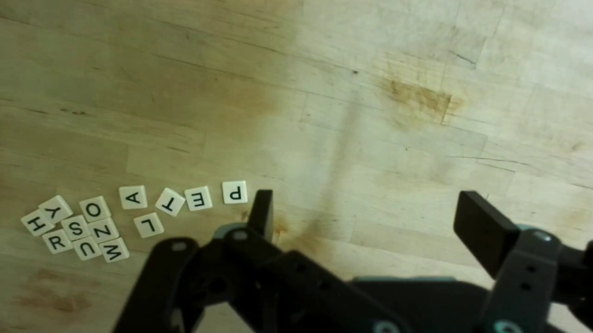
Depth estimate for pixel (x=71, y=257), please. Looking through the camera, pixel (x=71, y=257) is about 28.3 cm away.
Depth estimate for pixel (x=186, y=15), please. Looking through the camera, pixel (x=186, y=15) is about 23.8 cm away.
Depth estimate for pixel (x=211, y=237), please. Looking through the camera, pixel (x=211, y=237) is about 28.4 cm away.
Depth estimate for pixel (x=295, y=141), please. Looking through the camera, pixel (x=295, y=141) is about 26.5 cm away.
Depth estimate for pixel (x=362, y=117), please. Looking through the camera, pixel (x=362, y=117) is about 26.3 cm away.
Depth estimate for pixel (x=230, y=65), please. Looking through the camera, pixel (x=230, y=65) is about 24.8 cm away.
